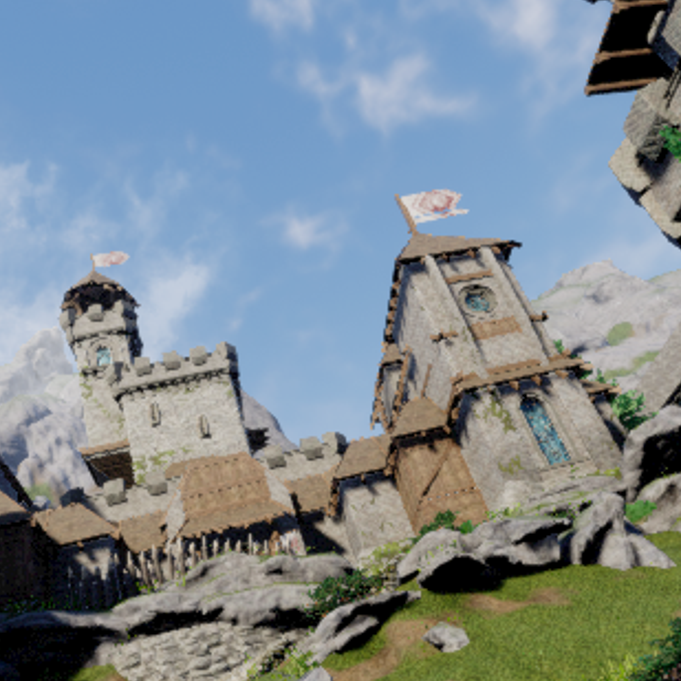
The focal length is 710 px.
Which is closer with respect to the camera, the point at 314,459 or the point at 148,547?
the point at 148,547

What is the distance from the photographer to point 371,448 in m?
39.6

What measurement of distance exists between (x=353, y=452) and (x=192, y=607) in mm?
16598

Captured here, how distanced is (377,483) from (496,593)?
59.4ft

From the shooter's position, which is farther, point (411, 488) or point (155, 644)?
point (411, 488)

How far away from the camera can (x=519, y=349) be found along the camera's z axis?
36.0 m

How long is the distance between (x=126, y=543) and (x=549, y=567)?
25235 millimetres

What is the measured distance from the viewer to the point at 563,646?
1558 centimetres

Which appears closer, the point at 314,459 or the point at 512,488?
the point at 512,488

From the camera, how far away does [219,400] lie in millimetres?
64543

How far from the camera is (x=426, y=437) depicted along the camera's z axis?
117 ft

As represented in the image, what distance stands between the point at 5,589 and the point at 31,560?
157 centimetres

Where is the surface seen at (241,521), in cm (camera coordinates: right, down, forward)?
(-494, 927, 3457)

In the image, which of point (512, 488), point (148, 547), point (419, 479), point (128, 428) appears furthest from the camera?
point (128, 428)

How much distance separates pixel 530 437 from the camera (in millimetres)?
32484

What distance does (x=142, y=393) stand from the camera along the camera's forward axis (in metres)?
64.4

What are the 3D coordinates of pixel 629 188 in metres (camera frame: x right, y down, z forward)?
(9.56, -4.79, 23.83)

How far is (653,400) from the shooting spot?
1777 inches

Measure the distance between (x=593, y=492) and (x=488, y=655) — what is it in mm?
14130

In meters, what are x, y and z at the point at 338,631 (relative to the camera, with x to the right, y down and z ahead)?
(-0.06, 7.79, 17.77)

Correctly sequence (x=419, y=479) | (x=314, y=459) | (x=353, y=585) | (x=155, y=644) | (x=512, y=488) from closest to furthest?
(x=353, y=585), (x=155, y=644), (x=512, y=488), (x=419, y=479), (x=314, y=459)

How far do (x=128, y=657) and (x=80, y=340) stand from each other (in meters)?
53.0

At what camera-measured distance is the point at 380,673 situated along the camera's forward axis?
1611cm
